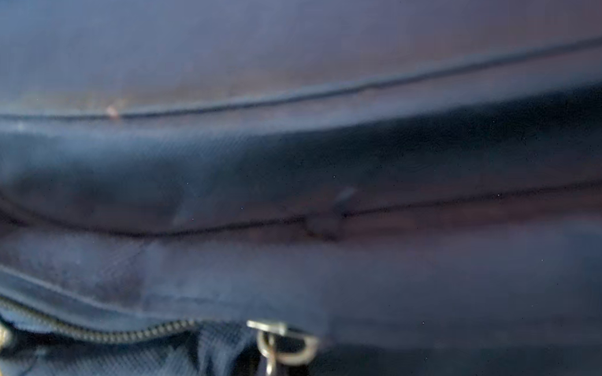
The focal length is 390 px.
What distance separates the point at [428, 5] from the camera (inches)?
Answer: 2.6in.
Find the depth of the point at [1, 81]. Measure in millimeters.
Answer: 82mm.
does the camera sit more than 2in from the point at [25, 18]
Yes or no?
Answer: Yes.
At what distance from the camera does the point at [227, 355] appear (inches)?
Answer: 4.3in.
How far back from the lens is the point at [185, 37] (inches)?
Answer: 2.8in.
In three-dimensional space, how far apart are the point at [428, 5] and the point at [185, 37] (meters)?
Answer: 0.044m.
